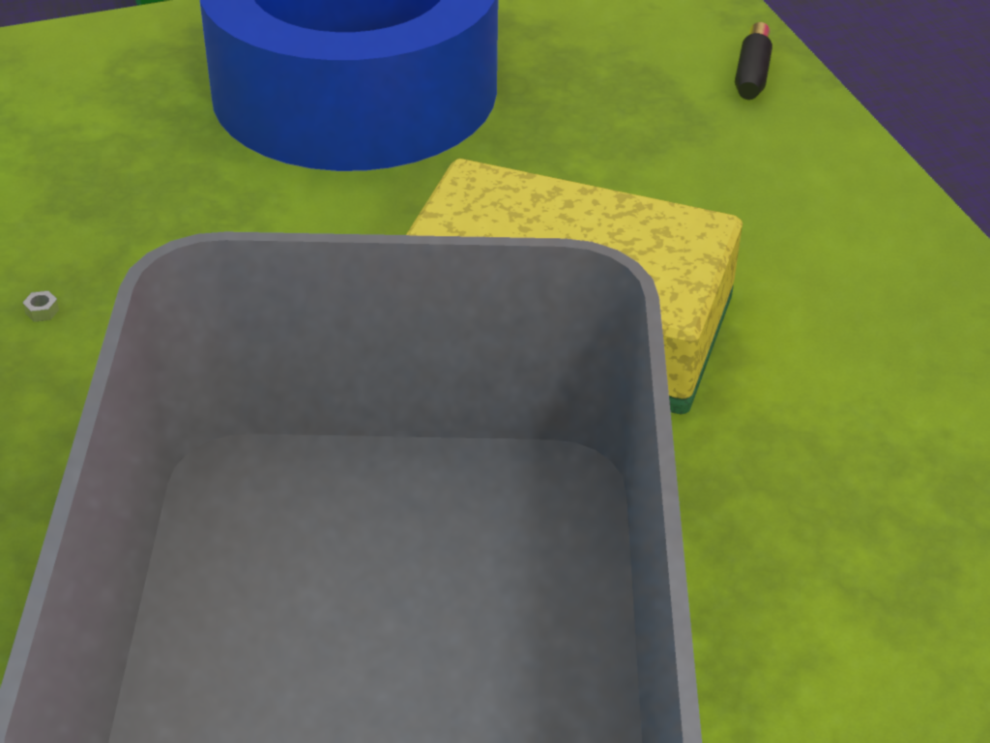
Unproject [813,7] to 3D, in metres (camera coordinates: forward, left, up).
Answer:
(2.091, -0.412, 0.471)

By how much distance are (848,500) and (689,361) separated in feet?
0.208

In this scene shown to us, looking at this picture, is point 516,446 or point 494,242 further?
point 516,446

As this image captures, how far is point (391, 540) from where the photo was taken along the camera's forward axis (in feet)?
1.533

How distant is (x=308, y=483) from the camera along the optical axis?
0.484 m

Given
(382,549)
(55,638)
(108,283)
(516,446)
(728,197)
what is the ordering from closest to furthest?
(55,638) < (382,549) < (516,446) < (108,283) < (728,197)

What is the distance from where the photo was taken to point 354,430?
49.7 cm

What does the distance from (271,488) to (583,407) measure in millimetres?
97

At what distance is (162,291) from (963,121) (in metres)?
1.606

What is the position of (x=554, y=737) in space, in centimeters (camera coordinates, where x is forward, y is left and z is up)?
(41.7, -1.5, -9.5)

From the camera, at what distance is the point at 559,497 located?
1.577ft

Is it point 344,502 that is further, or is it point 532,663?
point 344,502

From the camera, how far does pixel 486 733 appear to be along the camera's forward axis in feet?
1.372

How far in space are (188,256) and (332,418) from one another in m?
0.074

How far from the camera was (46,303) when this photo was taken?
0.547 meters

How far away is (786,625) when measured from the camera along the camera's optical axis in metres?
0.450

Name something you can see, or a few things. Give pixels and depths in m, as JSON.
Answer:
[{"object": "nut", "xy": [41, 306], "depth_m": 0.548}]

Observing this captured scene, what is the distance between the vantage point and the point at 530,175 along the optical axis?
0.550m
